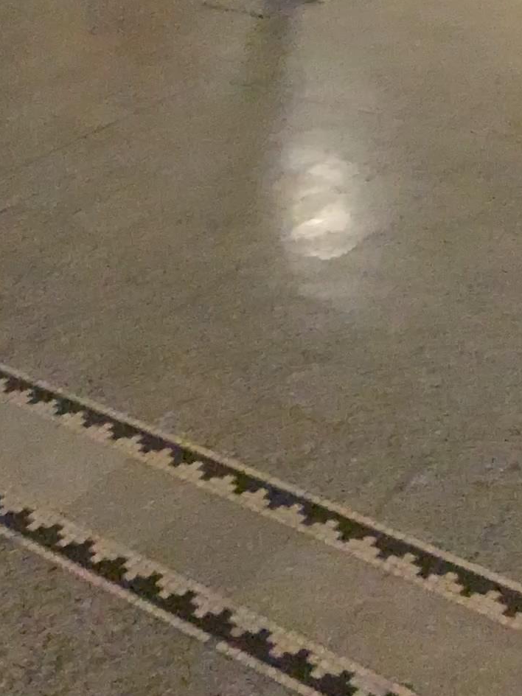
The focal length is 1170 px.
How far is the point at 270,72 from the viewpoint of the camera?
4.33 metres

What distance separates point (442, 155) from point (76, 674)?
7.22 ft

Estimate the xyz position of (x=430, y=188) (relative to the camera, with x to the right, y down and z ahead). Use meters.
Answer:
(0.50, -0.47, 3.42)

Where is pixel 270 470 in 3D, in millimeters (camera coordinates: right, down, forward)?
(18, 239, 2353)

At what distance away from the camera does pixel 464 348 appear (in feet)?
8.84

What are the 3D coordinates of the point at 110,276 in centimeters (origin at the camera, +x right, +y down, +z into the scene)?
(-39, -18, 305)

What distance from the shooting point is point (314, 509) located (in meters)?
2.25

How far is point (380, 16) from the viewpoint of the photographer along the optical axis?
15.9 ft

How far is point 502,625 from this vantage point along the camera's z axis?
198cm

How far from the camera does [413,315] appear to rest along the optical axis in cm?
282

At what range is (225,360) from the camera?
2.70 meters

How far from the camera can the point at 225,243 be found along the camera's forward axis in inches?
125

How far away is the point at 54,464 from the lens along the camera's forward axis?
2.39 meters
